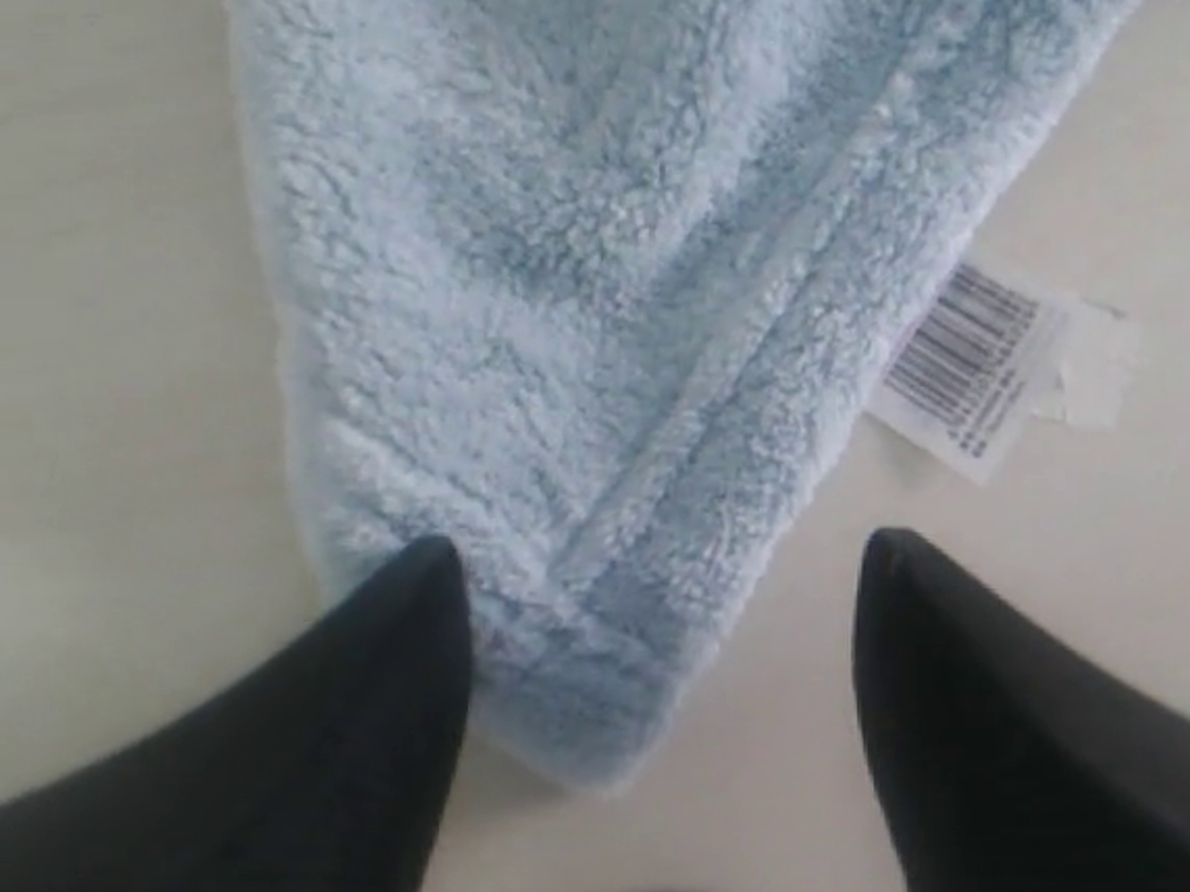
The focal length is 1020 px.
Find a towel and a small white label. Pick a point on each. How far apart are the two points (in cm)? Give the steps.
Towel: at (612, 200), depth: about 13.0 cm
Small white label: at (960, 387), depth: about 14.9 cm
Gap across the image: about 5.5 cm
Depth gap = 14.9 - 13.0 = 1.9 cm
Distance = sqrt(gap across the image^2 + depth gap^2) = sqrt(5.5^2 + 1.9^2) = 5.8 cm
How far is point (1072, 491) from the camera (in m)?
0.15
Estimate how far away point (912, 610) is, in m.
0.10
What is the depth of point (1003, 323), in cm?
15.1
